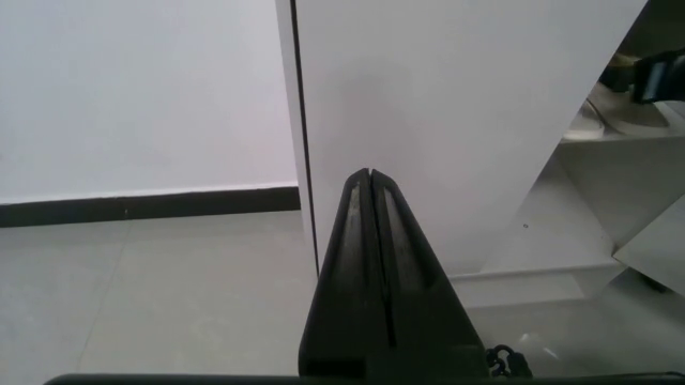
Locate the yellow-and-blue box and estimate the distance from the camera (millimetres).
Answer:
not in view
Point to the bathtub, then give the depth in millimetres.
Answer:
not visible
